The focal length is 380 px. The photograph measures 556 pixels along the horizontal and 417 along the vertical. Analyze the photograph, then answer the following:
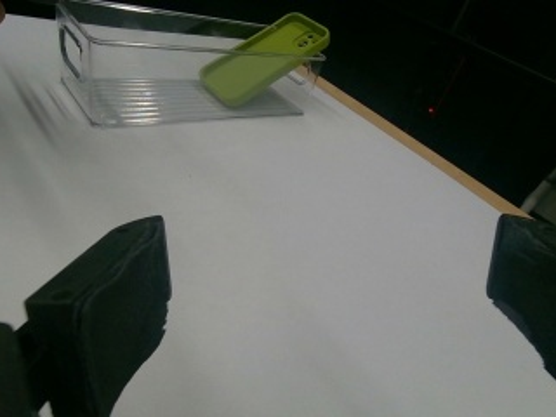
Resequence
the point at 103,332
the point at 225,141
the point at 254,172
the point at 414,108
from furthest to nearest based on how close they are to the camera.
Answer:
the point at 414,108
the point at 225,141
the point at 254,172
the point at 103,332

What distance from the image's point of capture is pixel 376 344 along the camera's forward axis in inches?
8.93

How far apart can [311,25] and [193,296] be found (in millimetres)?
371

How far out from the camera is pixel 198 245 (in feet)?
0.823

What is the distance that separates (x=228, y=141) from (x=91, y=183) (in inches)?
5.45

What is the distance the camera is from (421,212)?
0.368 m

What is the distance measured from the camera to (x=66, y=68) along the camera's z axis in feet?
1.117

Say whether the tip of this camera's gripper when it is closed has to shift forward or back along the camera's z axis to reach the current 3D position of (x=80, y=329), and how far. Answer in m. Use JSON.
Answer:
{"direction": "back", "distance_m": 0.053}

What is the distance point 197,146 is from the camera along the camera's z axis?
0.346 meters

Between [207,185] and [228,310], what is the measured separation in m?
0.120

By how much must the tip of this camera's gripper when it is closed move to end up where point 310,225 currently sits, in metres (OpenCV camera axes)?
(0.012, 0.007, 0.191)

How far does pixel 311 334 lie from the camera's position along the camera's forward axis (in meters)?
0.220

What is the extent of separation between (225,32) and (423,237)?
12.65 inches

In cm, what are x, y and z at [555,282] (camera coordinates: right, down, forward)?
(5.5, 1.5, 7.2)

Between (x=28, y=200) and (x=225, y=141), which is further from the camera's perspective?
(x=225, y=141)

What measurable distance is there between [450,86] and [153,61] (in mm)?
1766

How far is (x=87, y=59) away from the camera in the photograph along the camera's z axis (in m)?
0.294

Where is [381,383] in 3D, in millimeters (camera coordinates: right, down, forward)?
(58, 97, 207)

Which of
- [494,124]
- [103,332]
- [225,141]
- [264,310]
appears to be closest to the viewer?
[103,332]

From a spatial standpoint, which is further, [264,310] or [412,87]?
[412,87]

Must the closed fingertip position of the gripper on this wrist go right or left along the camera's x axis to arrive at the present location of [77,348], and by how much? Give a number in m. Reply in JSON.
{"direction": "left", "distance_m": 0.045}

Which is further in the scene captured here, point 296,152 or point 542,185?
point 542,185

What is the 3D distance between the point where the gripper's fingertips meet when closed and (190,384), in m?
0.116

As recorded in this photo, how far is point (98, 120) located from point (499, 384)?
0.361 m

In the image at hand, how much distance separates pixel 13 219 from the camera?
22.6 cm

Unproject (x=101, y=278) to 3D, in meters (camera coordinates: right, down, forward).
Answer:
(-0.030, 0.012, 0.065)

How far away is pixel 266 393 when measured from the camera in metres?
0.186
